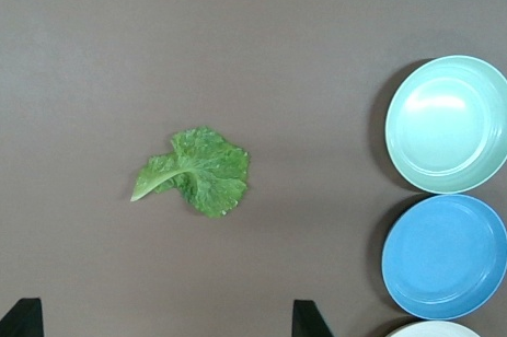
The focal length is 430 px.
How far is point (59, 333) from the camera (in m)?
0.64
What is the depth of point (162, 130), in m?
0.60
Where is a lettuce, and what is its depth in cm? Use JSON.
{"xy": [206, 167], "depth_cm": 59.8}
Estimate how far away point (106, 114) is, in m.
0.60
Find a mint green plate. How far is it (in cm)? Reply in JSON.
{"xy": [451, 120], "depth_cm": 61.9}
